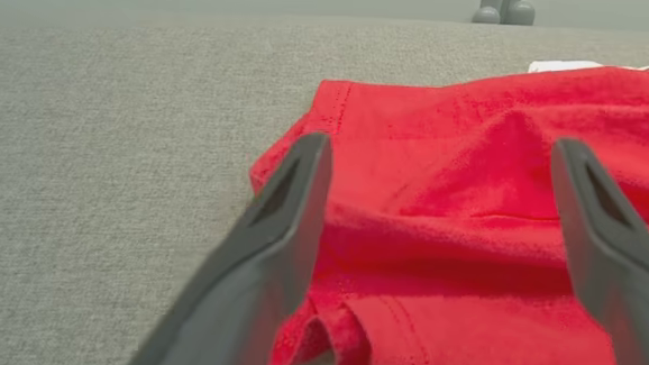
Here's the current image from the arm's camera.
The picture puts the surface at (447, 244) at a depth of 7.5 in.
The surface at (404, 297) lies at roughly 7.5 in from the camera.
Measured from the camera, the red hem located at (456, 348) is 6.8 in away.
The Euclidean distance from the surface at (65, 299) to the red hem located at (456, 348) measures 5.6 in.
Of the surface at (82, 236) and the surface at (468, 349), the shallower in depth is the surface at (468, 349).
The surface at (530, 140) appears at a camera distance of 8.4 in.
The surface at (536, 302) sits 7.8 in from the camera.
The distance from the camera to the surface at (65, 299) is 8.6 in.
